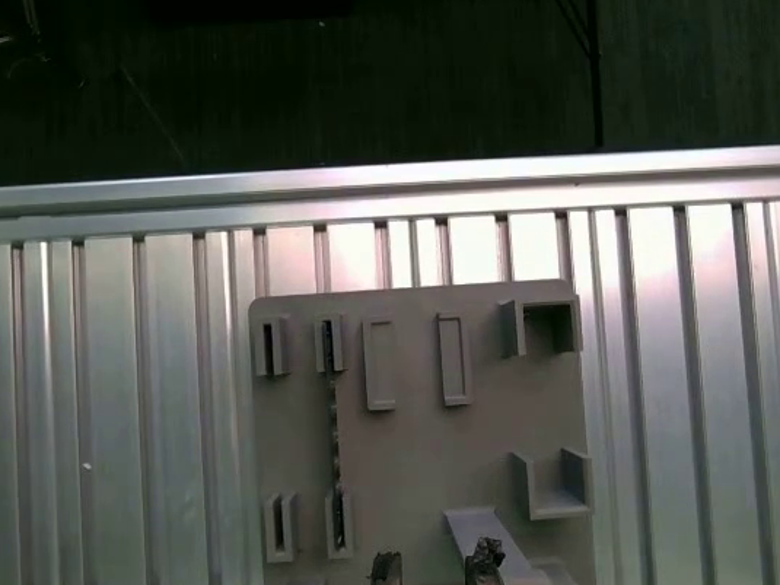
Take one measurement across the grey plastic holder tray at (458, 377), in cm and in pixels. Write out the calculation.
Real span: about 20.0 cm
Edge pixels: (259, 472), (585, 453)
Span in pixels = sqrt((585 - 259)^2 + (472 - 453)^2) = 327 px
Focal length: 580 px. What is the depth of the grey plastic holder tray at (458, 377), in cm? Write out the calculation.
Depth = focal length * real span / span in pixels = 580 * 20.0 / 327 = 35.5 cm
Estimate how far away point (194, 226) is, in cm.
37.4
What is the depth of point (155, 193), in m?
0.373
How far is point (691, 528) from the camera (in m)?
0.371
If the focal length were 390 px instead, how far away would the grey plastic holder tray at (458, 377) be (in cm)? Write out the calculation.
Depth = focal length * real span / span in pixels = 390 * 20.0 / 327 = 23.9 cm
